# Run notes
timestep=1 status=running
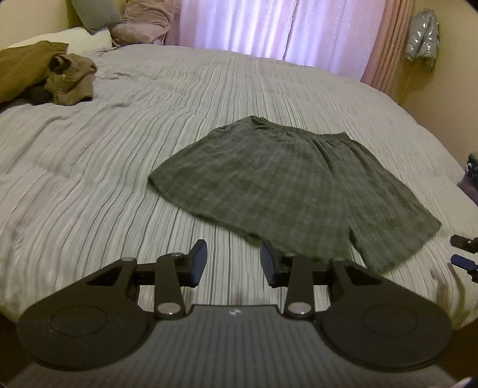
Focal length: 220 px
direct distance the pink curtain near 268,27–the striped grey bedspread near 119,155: 199.5 centimeters.
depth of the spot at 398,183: 38.5 centimeters.
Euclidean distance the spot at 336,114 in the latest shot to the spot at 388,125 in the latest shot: 29.3 centimeters.
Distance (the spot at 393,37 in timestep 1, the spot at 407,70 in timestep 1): 39.2 centimeters.
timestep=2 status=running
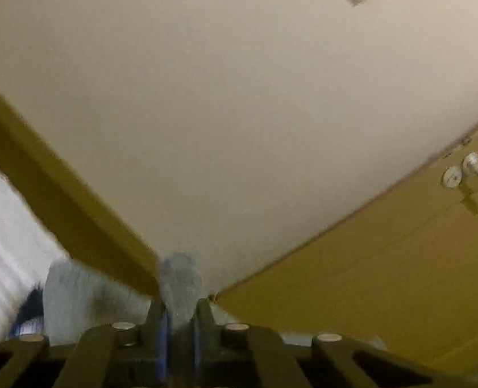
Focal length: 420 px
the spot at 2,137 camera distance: 111.0 centimeters.
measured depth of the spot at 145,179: 119.2 centimeters.
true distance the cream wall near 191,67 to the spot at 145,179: 35.3 centimeters.
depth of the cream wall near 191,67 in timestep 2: 104.2 centimeters.
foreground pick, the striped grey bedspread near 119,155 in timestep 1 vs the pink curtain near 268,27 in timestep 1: The striped grey bedspread.
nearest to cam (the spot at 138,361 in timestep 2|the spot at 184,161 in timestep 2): The spot at 138,361 in timestep 2.
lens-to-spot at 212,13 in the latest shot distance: 97.6 centimeters.
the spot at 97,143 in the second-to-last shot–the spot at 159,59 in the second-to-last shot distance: 76.2 centimeters.
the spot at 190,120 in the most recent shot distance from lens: 110.7 centimeters.
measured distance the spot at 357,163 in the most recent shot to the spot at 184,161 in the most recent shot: 48.3 centimeters.
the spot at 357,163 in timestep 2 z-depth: 113.9 centimeters.
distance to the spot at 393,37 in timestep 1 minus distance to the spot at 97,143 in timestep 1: 89.2 centimeters.
